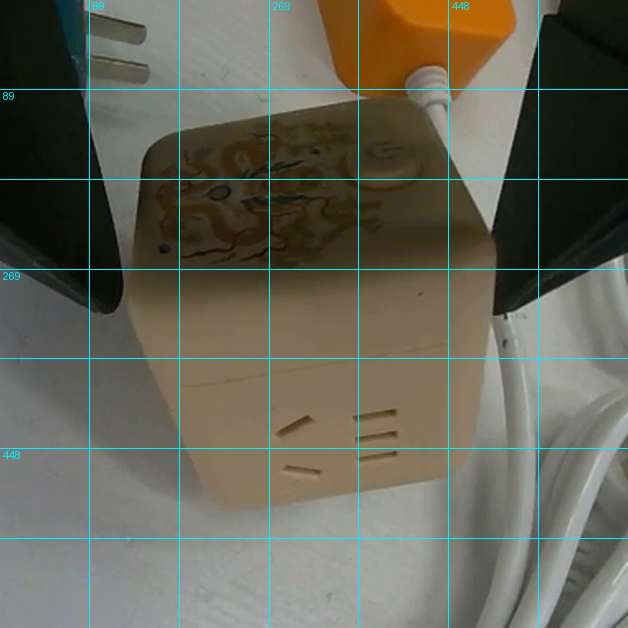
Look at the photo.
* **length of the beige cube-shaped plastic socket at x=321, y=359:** 3.2 in
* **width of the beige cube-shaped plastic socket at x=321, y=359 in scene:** 2.2 in
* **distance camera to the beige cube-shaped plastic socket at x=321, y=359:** 4.3 in
